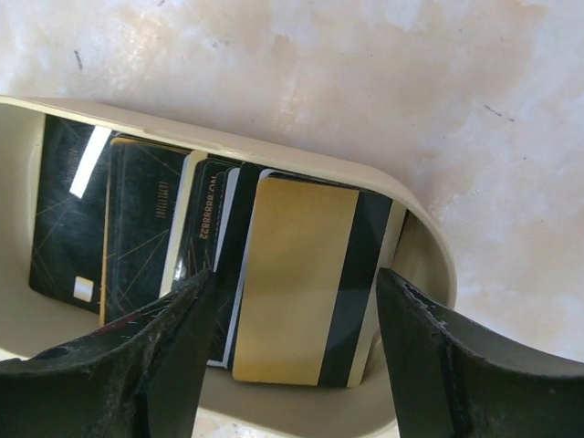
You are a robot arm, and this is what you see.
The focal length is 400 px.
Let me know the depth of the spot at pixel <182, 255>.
15.7 cm
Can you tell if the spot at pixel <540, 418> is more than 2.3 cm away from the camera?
yes
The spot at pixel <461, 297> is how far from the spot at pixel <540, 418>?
12.2 cm
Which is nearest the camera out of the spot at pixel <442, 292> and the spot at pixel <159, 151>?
the spot at pixel <442, 292>
